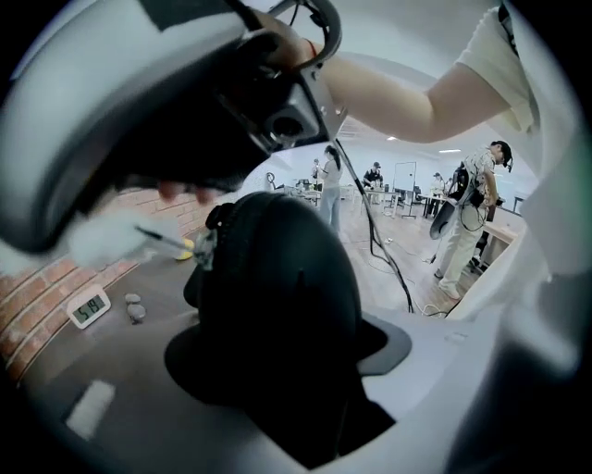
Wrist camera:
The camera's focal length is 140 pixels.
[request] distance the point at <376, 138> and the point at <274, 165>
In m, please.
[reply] ~4.09 m
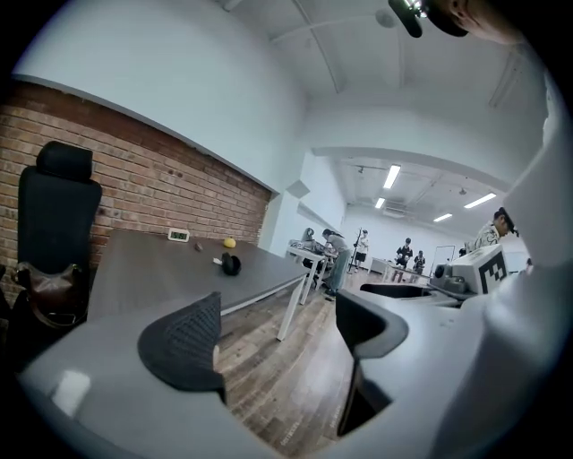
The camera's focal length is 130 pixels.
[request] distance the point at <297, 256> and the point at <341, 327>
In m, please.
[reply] ~2.35 m
